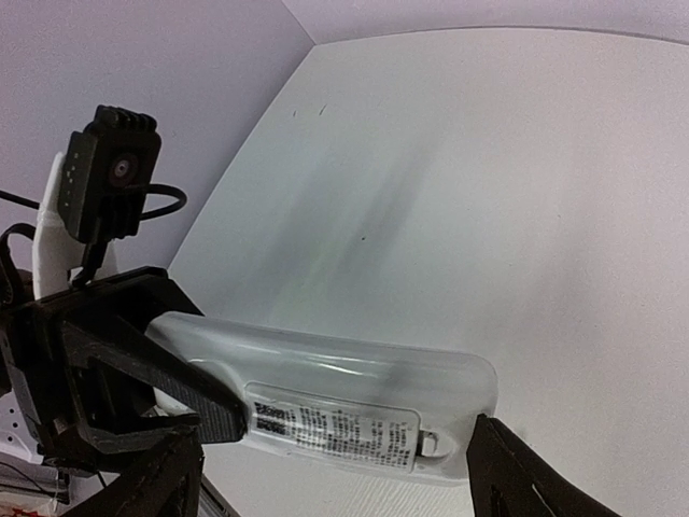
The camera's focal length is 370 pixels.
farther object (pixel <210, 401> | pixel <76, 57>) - Pixel <76, 57>
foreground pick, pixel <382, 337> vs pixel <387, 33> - Pixel <382, 337>
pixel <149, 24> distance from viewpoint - 18.7 in
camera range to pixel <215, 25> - 22.2 in
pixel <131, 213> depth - 5.8 in
